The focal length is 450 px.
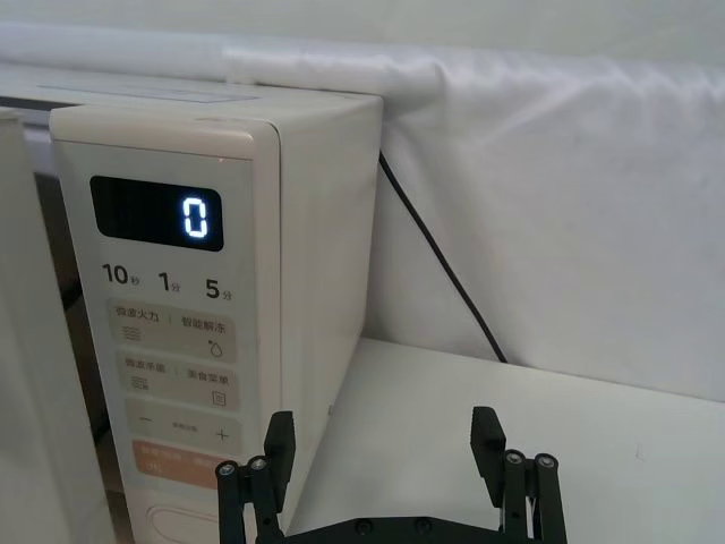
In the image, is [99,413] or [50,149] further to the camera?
[99,413]

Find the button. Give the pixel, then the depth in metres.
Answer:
(186, 526), 0.238 metres

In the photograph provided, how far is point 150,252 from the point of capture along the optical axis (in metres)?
0.17

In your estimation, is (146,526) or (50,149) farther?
(146,526)

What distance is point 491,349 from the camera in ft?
1.59

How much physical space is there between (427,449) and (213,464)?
0.647 ft

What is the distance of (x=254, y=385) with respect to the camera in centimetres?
19.0

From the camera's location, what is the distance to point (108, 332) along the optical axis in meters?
0.19

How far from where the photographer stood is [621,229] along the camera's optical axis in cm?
39.2

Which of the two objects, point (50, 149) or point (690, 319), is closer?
point (50, 149)

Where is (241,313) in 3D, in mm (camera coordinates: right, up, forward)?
(-49, -14, 176)

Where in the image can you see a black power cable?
[441,260]

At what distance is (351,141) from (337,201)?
4.7cm

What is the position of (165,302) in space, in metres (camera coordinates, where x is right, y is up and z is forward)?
(-0.082, -0.009, 0.181)

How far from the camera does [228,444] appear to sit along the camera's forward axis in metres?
0.21

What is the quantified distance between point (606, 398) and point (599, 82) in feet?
0.96

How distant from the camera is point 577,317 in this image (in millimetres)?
437

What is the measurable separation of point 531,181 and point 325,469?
0.30 metres

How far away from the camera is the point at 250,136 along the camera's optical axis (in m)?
0.15
